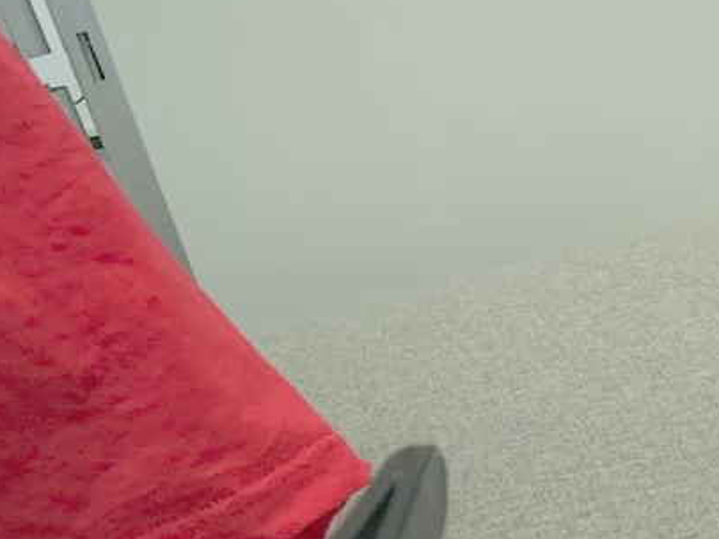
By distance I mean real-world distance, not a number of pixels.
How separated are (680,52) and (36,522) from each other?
677 mm

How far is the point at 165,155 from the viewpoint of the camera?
788 millimetres

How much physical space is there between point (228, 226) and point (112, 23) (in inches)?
6.75

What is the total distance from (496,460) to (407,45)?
1.644 feet

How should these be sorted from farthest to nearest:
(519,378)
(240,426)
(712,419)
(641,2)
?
(641,2) > (519,378) > (712,419) > (240,426)

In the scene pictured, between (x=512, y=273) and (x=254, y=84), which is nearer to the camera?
(x=512, y=273)

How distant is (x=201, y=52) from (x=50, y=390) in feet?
1.846

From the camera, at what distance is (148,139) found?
2.574 feet

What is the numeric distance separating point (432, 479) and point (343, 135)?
2.267 ft

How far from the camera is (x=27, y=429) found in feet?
0.761

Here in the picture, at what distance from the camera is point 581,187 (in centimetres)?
79.2

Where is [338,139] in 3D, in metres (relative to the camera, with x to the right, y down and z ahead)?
(-0.014, -0.107, 0.781)

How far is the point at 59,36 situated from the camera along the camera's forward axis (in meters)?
0.758

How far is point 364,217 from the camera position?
31.63 inches

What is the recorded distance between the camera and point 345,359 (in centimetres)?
43.1

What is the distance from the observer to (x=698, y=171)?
2.579 feet

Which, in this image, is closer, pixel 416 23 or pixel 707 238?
pixel 707 238

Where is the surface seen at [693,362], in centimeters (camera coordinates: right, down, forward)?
(13.9, 3.8, 35.2)

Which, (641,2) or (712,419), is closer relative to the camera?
(712,419)

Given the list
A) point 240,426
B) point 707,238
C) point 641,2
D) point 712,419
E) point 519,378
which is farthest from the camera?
point 641,2

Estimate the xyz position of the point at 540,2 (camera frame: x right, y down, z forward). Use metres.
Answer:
(0.149, -0.219, 0.740)

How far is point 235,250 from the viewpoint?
81.5 centimetres

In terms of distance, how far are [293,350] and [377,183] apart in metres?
0.359
